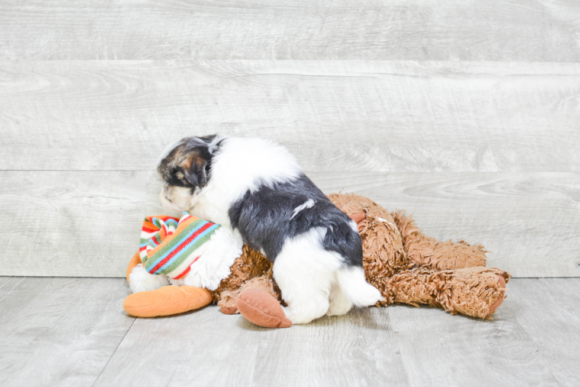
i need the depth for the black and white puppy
70.7 cm.

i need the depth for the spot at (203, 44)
83.6 cm.

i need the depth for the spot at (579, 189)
87.2 cm.

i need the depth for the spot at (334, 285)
71.8 cm.

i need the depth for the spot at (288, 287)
69.9 cm.

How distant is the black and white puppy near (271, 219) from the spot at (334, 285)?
10.2 cm.

